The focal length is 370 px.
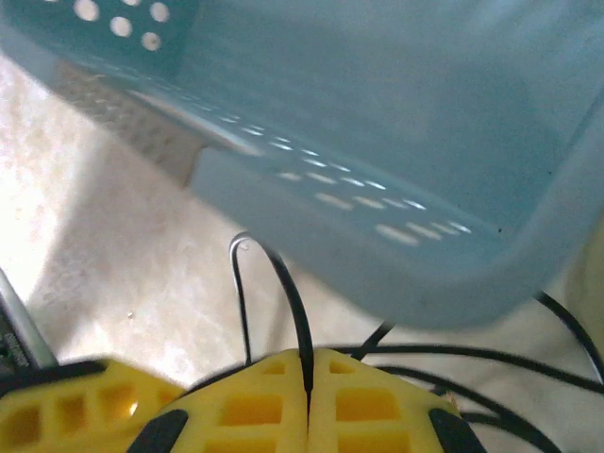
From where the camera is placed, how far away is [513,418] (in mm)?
117

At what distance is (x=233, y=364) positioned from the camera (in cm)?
18.5

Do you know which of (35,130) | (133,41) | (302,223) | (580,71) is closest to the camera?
(302,223)

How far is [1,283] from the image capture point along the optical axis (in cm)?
34.4

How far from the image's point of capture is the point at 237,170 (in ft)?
0.23

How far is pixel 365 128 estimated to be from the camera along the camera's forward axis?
144mm

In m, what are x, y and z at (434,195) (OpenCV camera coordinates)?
(0.046, -0.012, 0.129)

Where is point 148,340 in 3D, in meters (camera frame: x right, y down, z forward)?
(-0.093, 0.066, 0.223)

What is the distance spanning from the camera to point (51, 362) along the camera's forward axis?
0.29 m

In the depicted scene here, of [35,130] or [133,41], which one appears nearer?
[133,41]

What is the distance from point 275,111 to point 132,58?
8.2 cm

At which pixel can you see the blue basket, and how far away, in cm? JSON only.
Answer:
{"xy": [396, 142], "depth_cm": 13.7}

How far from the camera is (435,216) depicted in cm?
11.1

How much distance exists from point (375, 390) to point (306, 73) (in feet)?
0.44

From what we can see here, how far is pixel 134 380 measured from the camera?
0.12 m

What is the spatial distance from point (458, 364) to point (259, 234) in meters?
0.10

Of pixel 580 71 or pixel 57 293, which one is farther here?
pixel 57 293

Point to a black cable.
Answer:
(293, 308)

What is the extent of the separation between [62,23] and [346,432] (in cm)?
19.5
